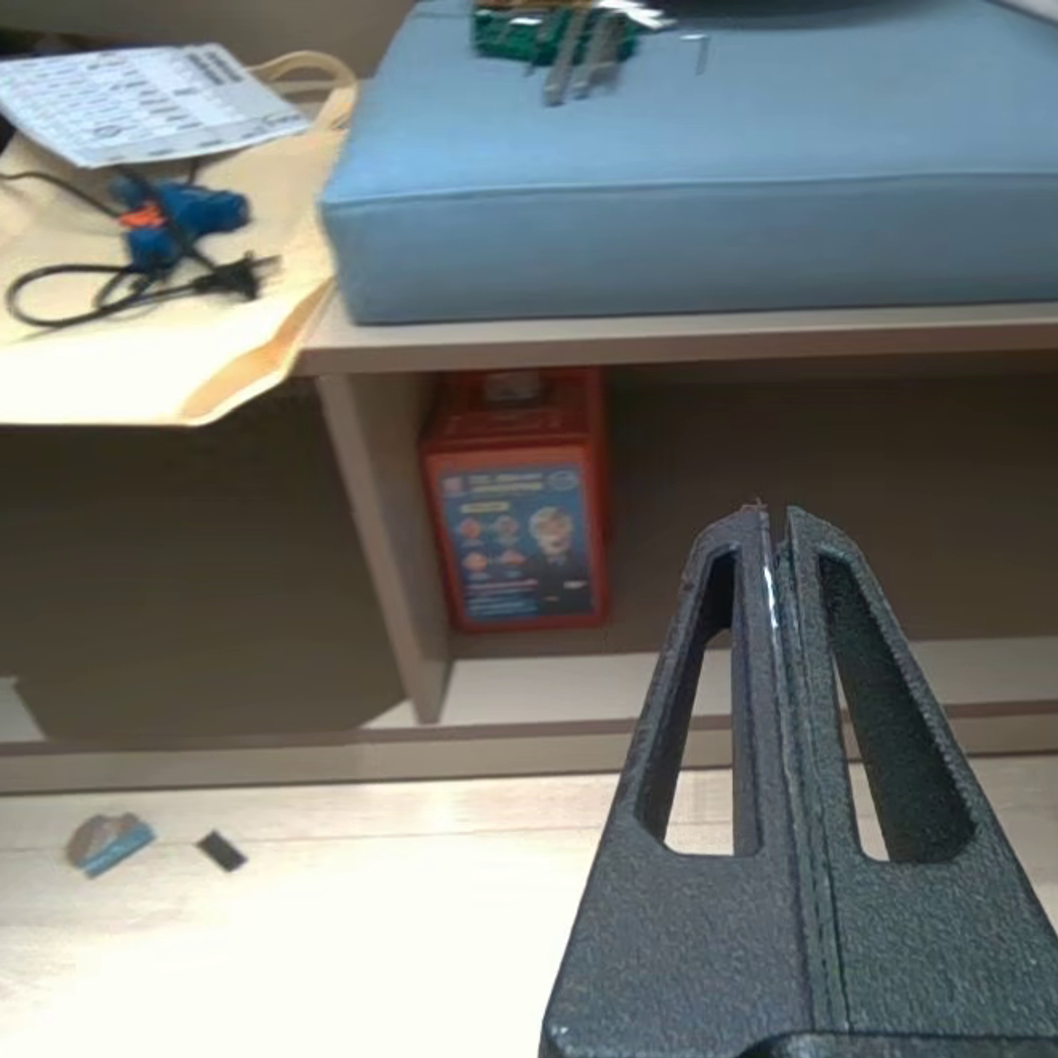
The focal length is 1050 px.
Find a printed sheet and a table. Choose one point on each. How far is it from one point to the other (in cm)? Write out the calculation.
Printed sheet: at (133, 98), depth ≈ 82.2 cm
Table: at (935, 319), depth ≈ 63.8 cm
Difference in the image plane ≈ 63.1 cm
Depth difference = 82.2 - 63.8 = 18.4 cm
Straight-line distance = sqrt(difference in the image plane^2 + depth difference^2) = sqrt(63.1^2 + 18.4^2) = 65.7 cm
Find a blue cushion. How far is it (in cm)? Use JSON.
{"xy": [871, 175], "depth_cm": 59.6}
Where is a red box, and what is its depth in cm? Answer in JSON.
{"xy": [515, 497], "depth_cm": 83.5}
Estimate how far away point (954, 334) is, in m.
0.635
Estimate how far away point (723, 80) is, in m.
0.664
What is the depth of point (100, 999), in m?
0.765
